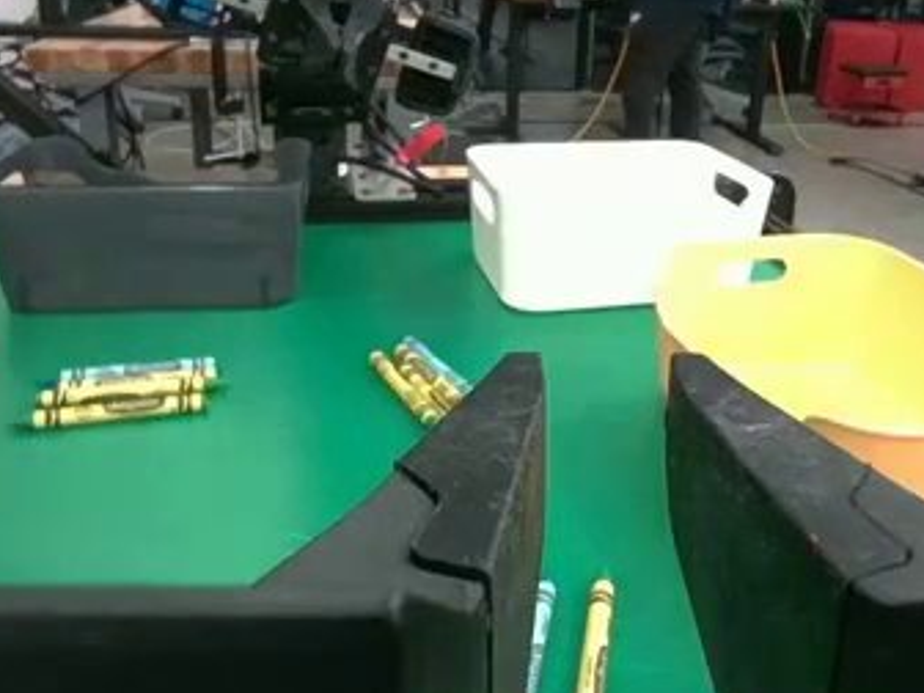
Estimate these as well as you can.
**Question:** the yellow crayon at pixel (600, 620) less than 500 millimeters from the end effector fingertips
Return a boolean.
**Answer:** true

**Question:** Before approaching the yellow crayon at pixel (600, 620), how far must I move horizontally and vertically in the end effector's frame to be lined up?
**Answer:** right by 13 millimeters, then down by 177 millimeters

